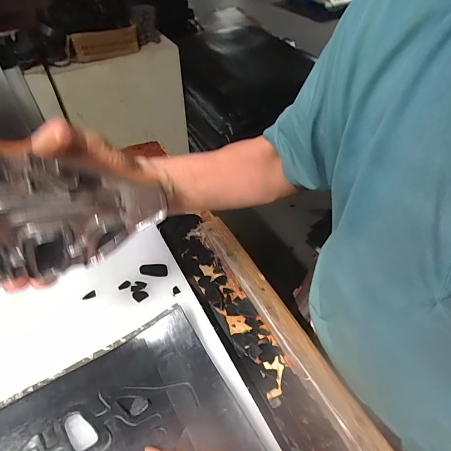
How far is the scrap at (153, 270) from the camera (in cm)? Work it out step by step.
Edges: (139, 270), (167, 270)
Real size: about 4.0 cm
Size in pixels = 167 - 139 = 28 px
Focal length: about 330 px
Distance = focal length * real size / size in pixels = 330 * 4.0 / 28 = 47.1 cm
